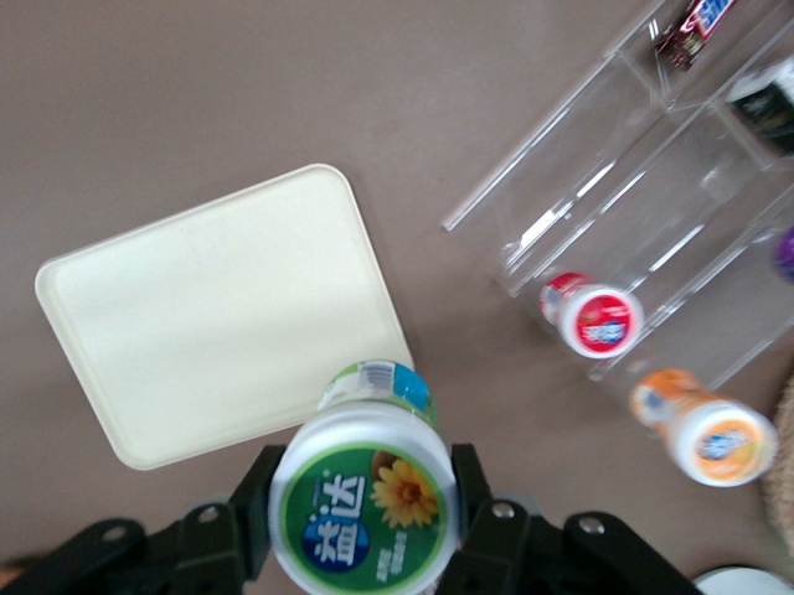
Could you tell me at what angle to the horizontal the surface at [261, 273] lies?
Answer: 0°
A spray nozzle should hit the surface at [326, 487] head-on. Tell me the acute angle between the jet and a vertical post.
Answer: 12°
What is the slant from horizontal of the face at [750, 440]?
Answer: 4°
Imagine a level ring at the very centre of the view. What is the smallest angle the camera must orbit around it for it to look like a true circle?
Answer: 12°
